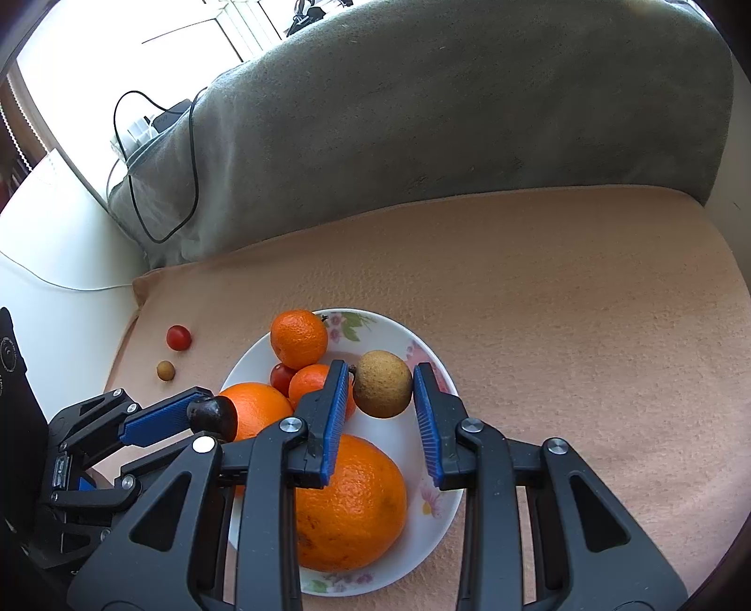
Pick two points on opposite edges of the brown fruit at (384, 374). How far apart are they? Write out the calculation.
True size ≈ 2.9 cm
Edges: (379, 417), (387, 351)
Size in the image = √((387 - 379)² + (417 - 351)²) = 66 px
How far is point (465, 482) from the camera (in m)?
0.065
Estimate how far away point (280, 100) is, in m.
0.171
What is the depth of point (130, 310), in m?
0.417
